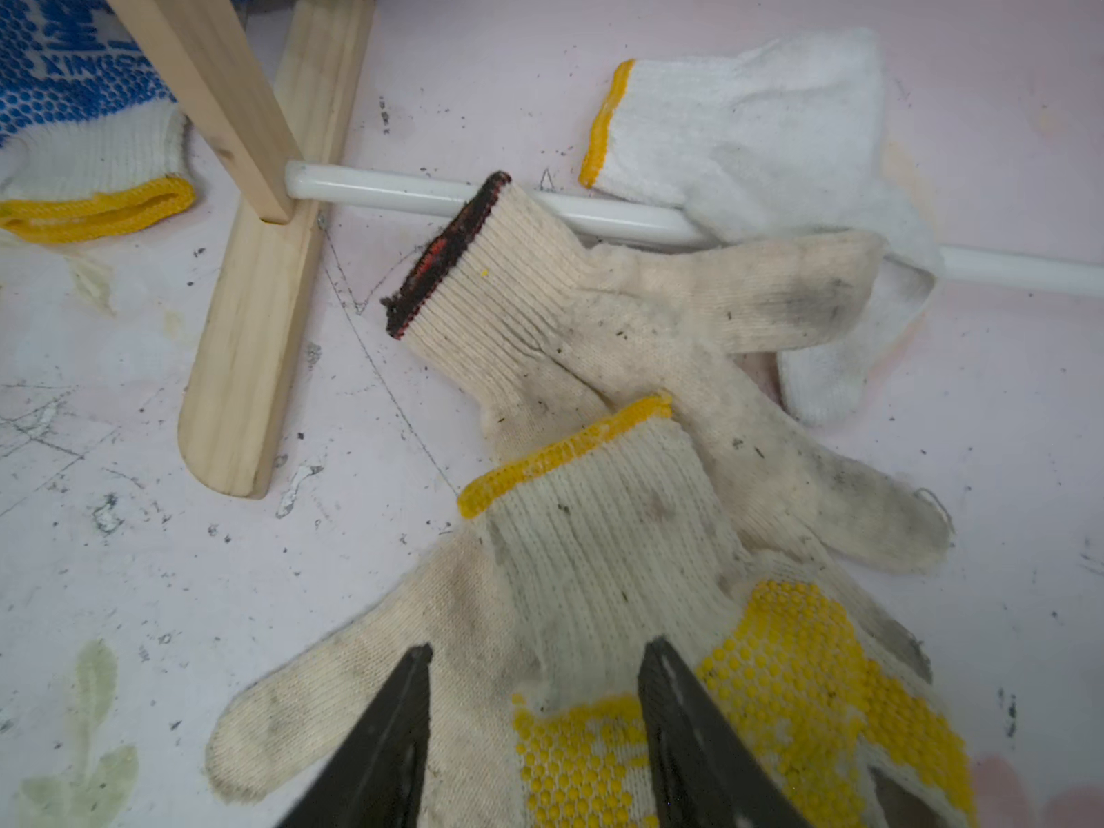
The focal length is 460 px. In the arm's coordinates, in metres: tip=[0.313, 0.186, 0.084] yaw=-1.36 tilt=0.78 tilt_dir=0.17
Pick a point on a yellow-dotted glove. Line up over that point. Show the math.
Yellow-dotted glove: at (592, 574)
Spot straight below the gripper: (529, 647)
Error right in the picture ≈ 0.017 m
Error up in the picture ≈ 0.017 m
Picture right, in the arm's axes = (cos(yaw), sin(yaw)) = (cos(-1.36), sin(-1.36)) = (0.209, -0.978)
Picture up, in the arm's axes = (-sin(yaw), cos(yaw)) = (0.978, 0.209)
Move = error right * picture right + error up * picture up = 0.017 * (0.209, -0.978) + 0.017 * (0.978, 0.209) = (0.020, -0.013) m
Target = tip + move = (0.313, 0.186) + (0.020, -0.013) = (0.333, 0.173) m
Length of the move = sqrt(0.020^2 + (-0.013)^2) = 0.024 m
Already lined up (within 0.02 m)? 0.024 >= 0.02, so no
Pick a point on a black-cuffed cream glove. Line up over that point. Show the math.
Black-cuffed cream glove: at (664, 343)
Spot straight below the gripper: (529, 647)
Error right in the picture ≈ 0.044 m
Error up in the picture ≈ 0.085 m
Picture right, in the arm's axes = (cos(yaw), sin(yaw)) = (cos(-1.36), sin(-1.36)) = (0.209, -0.978)
Picture up, in the arm's axes = (-sin(yaw), cos(yaw)) = (0.978, 0.209)
Move = error right * picture right + error up * picture up = 0.044 * (0.209, -0.978) + 0.085 * (0.978, 0.209) = (0.092, -0.025) m
Target = tip + move = (0.313, 0.186) + (0.092, -0.025) = (0.405, 0.161) m
Length of the move = sqrt(0.092^2 + (-0.025)^2) = 0.095 m
Already lined up (within 0.02 m)? 0.095 >= 0.02, so no
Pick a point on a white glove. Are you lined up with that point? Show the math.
White glove: at (751, 123)
Spot straight below the gripper: (529, 647)
Error right in the picture ≈ 0.082 m
Error up in the picture ≈ 0.169 m
Picture right, in the arm's axes = (cos(yaw), sin(yaw)) = (cos(-1.36), sin(-1.36)) = (0.209, -0.978)
Picture up, in the arm's axes = (-sin(yaw), cos(yaw)) = (0.978, 0.209)
Move = error right * picture right + error up * picture up = 0.082 * (0.209, -0.978) + 0.169 * (0.978, 0.209) = (0.182, -0.045) m
Target = tip + move = (0.313, 0.186) + (0.182, -0.045) = (0.495, 0.141) m
Length of the move = sqrt(0.182^2 + (-0.045)^2) = 0.187 m
Lined up (within 0.02 m)? 0.187 >= 0.02, so no
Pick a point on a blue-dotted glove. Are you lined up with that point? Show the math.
Blue-dotted glove: at (42, 79)
Spot straight below the gripper: (529, 647)
Error right in the picture ≈ -0.212 m
Error up in the picture ≈ 0.201 m
Picture right, in the arm's axes = (cos(yaw), sin(yaw)) = (cos(-1.36), sin(-1.36)) = (0.209, -0.978)
Picture up, in the arm's axes = (-sin(yaw), cos(yaw)) = (0.978, 0.209)
Move = error right * picture right + error up * picture up = -0.212 * (0.209, -0.978) + 0.201 * (0.978, 0.209) = (0.152, 0.249) m
Target = tip + move = (0.313, 0.186) + (0.152, 0.249) = (0.465, 0.435) m
Length of the move = sqrt(0.152^2 + 0.249^2) = 0.292 m
Lined up (within 0.02 m)? 0.292 >= 0.02, so no
